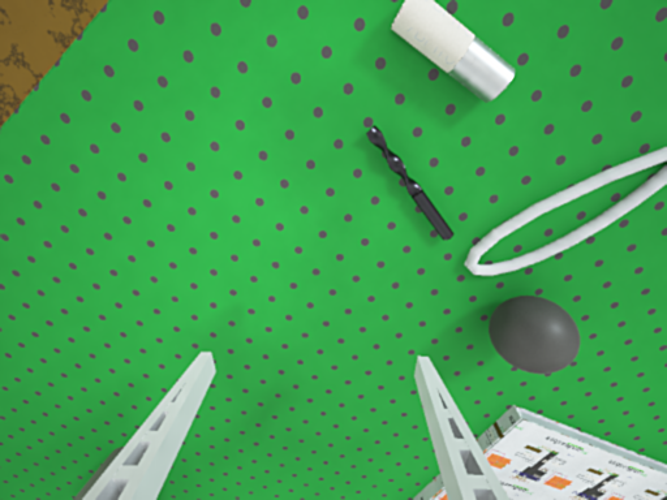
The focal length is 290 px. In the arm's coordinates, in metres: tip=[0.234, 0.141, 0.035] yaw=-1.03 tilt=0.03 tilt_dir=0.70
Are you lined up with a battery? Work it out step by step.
Battery: at (454, 48)
Where the gripper would land: (321, 296)
Gap right in the image ≈ 0.051 m
Gap up in the image ≈ 0.121 m
Image right, in the arm's axes = (cos(yaw), sin(yaw)) = (cos(-1.03), sin(-1.03)) = (0.515, -0.857)
Image up, in the arm's axes = (-sin(yaw), cos(yaw)) = (0.857, 0.515)
Move = gap right × image right + gap up × image up = 0.051 × (0.515, -0.857) + 0.121 × (0.857, 0.515) = (0.130, 0.019) m
New position = tip + move = (0.234, 0.141) + (0.130, 0.019) = (0.364, 0.160) m
Length of the move = √(0.130² + 0.019²) = 0.131 m
Lined up (within 0.02 m)? 0.131 ≥ 0.02, so no
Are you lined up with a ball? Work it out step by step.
Ball: at (534, 335)
Where the gripper would land: (321, 296)
Gap right in the image ≈ 0.104 m
Gap up in the image ≈ 0.004 m
Image right, in the arm's axes = (cos(yaw), sin(yaw)) = (cos(-1.03), sin(-1.03)) = (0.515, -0.857)
Image up, in the arm's axes = (-sin(yaw), cos(yaw)) = (0.857, 0.515)
Move = gap right × image right + gap up × image up = 0.104 × (0.515, -0.857) + 0.004 × (0.857, 0.515) = (0.057, -0.087) m
New position = tip + move = (0.234, 0.141) + (0.057, -0.087) = (0.291, 0.054) m
Length of the move = √(0.057² + (-0.087)²) = 0.104 m
Lined up (within 0.02 m)? 0.104 ≥ 0.02, so no
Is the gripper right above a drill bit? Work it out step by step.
Drill bit: at (411, 185)
Where the gripper would land: (321, 296)
Gap right in the image ≈ 0.044 m
Gap up in the image ≈ 0.068 m
Image right, in the arm's axes = (cos(yaw), sin(yaw)) = (cos(-1.03), sin(-1.03)) = (0.515, -0.857)
Image up, in the arm's axes = (-sin(yaw), cos(yaw)) = (0.857, 0.515)
Move = gap right × image right + gap up × image up = 0.044 × (0.515, -0.857) + 0.068 × (0.857, 0.515) = (0.081, -0.003) m
New position = tip + move = (0.234, 0.141) + (0.081, -0.003) = (0.315, 0.138) m
Length of the move = √(0.081² + (-0.003)²) = 0.081 m
Lined up (within 0.02 m)? 0.081 ≥ 0.02, so no
